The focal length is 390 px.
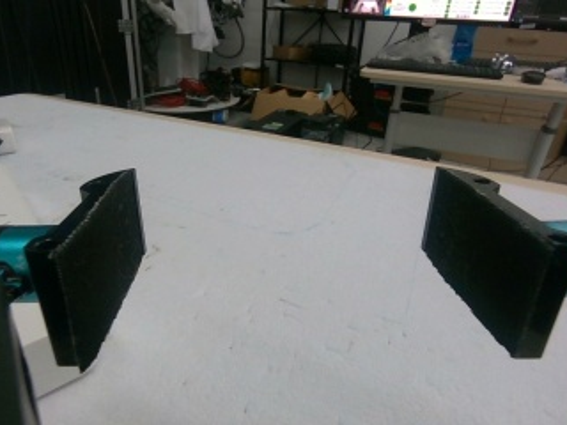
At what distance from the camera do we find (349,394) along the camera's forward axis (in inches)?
6.55

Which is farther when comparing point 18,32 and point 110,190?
point 18,32

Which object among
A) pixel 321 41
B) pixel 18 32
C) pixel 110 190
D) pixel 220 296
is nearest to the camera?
pixel 110 190

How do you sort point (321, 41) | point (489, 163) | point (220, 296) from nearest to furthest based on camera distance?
point (220, 296) → point (489, 163) → point (321, 41)

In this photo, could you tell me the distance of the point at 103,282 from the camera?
8.2 centimetres

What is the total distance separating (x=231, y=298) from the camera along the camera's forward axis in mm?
214

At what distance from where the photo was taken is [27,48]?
1144 millimetres

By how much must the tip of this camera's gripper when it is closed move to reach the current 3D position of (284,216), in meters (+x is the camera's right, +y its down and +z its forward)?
(0.000, -0.003, 0.190)

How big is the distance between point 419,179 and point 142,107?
2863mm

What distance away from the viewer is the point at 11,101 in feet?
1.912

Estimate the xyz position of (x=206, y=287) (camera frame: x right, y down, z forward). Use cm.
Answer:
(-4.5, 4.4, 22.0)

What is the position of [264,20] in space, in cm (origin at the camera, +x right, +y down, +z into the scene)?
(-14.8, -149.1, 297.0)

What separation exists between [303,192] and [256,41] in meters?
3.314

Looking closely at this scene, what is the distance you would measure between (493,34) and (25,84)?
2207 mm

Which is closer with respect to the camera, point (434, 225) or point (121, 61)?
point (434, 225)

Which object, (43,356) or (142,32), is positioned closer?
(43,356)

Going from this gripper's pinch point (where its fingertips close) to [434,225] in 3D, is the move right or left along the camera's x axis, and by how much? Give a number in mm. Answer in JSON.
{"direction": "right", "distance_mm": 42}

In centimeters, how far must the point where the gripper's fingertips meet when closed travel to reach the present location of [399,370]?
10.8

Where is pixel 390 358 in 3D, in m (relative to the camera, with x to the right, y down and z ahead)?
(0.050, 0.069, 0.186)

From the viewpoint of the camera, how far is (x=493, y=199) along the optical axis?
9.0cm

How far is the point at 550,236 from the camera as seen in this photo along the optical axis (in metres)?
0.075

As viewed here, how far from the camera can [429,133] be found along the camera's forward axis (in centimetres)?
183.7

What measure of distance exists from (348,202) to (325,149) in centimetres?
13.4

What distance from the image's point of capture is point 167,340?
0.183m

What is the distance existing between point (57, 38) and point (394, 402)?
155.0 centimetres

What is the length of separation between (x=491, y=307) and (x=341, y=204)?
0.793 ft

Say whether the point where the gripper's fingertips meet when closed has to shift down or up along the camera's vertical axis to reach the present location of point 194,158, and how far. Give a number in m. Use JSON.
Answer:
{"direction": "up", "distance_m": 0.063}
